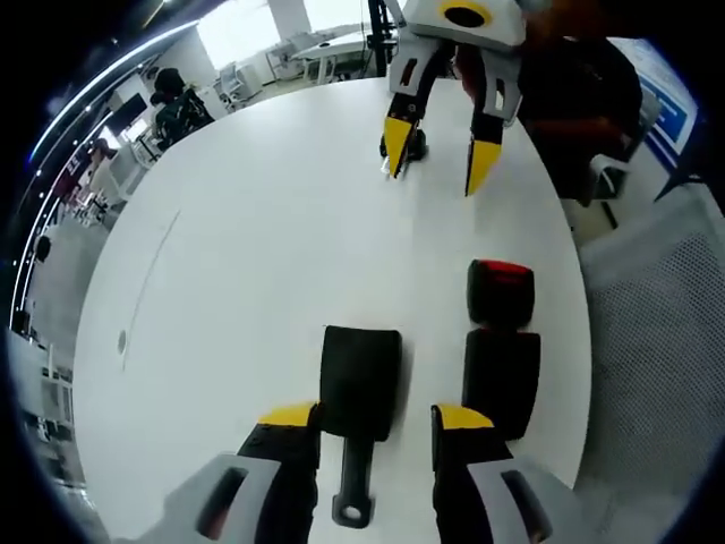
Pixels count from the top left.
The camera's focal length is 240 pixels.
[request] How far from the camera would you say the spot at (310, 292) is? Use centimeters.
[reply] 20.1 cm
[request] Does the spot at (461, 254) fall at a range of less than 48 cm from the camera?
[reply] yep
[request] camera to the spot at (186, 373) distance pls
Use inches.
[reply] 7.3 in
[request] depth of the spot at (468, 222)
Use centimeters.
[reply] 20.7 cm
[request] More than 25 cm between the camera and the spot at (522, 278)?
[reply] nope
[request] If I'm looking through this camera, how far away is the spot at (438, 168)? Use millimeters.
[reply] 241 mm
